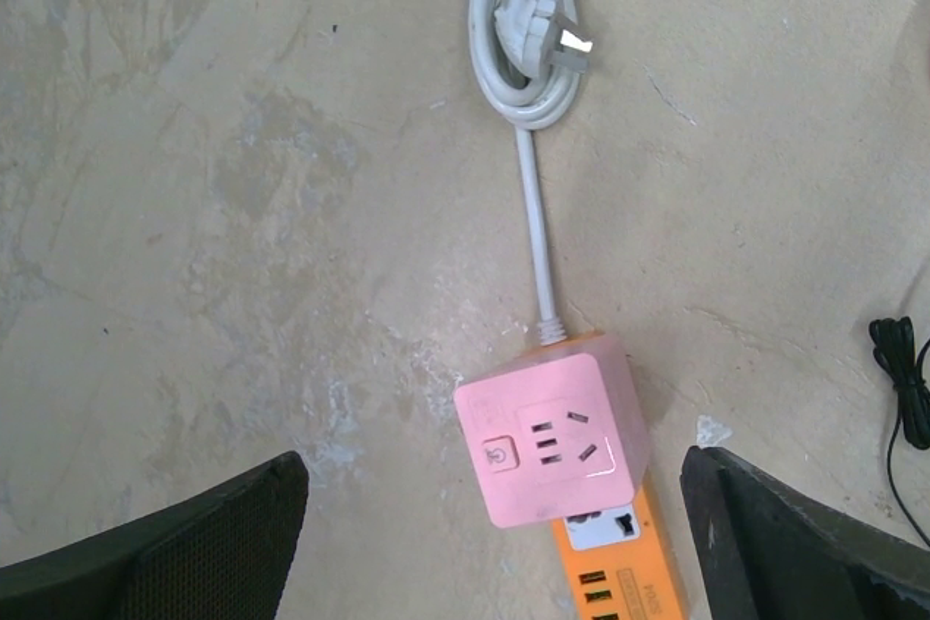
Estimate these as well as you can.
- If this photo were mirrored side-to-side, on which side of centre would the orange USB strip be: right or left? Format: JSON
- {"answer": "left"}
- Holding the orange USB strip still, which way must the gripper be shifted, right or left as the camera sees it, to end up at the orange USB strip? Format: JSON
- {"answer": "right"}
